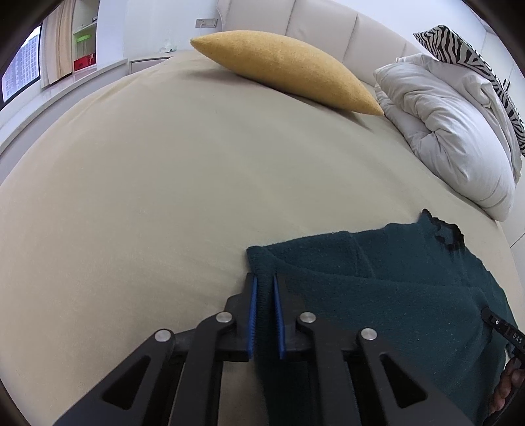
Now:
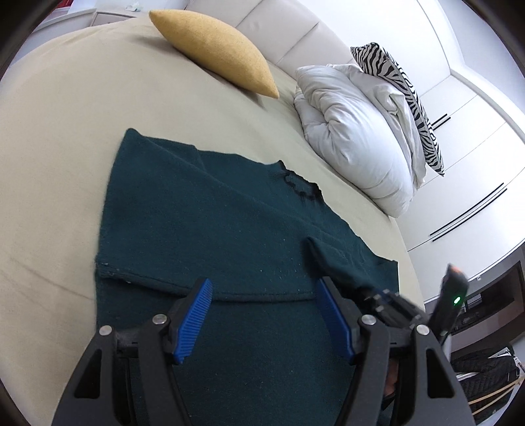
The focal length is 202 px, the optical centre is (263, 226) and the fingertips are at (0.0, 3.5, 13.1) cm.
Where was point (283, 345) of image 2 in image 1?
out of view
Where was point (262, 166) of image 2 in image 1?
[415, 228]
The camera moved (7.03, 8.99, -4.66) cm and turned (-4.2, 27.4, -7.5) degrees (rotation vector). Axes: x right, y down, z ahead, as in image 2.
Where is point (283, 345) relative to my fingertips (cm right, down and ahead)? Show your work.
Match in image 1: out of view, so can't triangulate
Depth by eye ≈ 16.3 cm
Right of the camera ≈ 1.8 cm
Down from the camera ≈ 11.0 cm
From the fingertips = (right, down, depth) − fingertips = (1.8, 11.0, 16.3) − (0.0, 3.5, 13.1) = (1.8, 7.5, 3.2) cm
Is that point where the fingertips would close? no
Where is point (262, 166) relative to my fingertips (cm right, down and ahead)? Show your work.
Match in image 1: (415, 228)
Lens distortion: too large to triangulate
Depth by eye ≈ 28.2 cm
Right of the camera ≈ -0.2 cm
Down from the camera ≈ -8.6 cm
From the fingertips = (right, down, depth) − fingertips = (-0.2, -8.6, 28.2) − (0.0, 3.5, 13.1) = (-0.2, -12.1, 15.1) cm
Is that point where the fingertips would close? no
